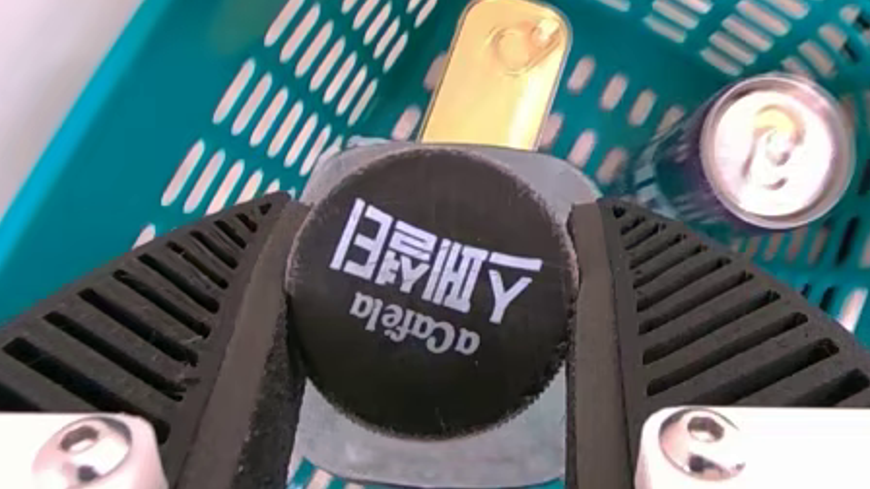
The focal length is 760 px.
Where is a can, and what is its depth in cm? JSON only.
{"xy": [762, 158], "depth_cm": 26.8}
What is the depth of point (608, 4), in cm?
40.8
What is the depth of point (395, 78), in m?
0.408
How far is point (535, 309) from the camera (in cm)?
10.0
